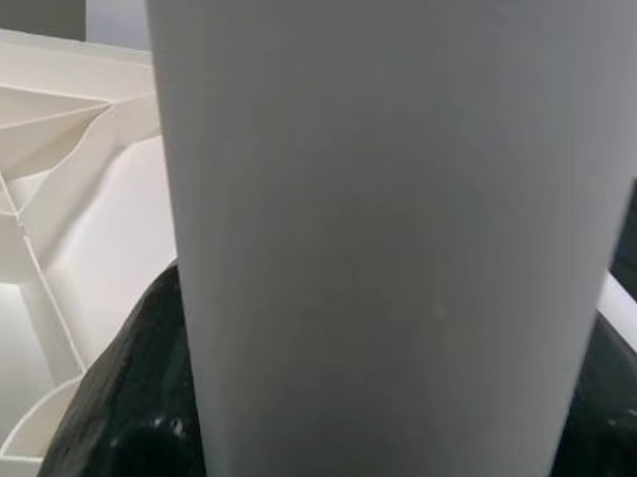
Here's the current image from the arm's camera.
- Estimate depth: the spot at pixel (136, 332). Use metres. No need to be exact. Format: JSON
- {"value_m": 0.07}
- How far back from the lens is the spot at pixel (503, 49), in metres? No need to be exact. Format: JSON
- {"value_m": 0.04}
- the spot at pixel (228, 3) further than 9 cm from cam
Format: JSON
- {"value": false}
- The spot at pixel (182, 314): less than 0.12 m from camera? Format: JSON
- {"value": true}
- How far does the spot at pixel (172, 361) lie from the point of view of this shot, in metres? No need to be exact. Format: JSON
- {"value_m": 0.06}
